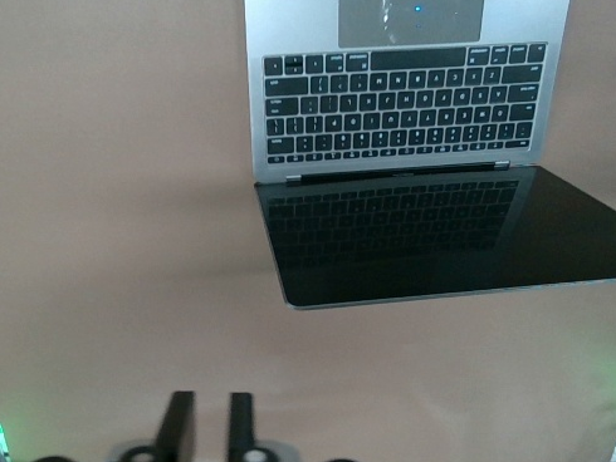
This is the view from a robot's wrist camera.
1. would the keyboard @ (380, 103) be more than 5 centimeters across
Yes
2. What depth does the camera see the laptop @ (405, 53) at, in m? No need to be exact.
Estimated at 0.45 meters.
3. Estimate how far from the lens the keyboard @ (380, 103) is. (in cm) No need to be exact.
47 centimeters from the camera.
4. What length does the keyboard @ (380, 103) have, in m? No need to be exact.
My estimate is 0.27 meters.
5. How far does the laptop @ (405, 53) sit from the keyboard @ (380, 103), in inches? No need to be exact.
2 inches
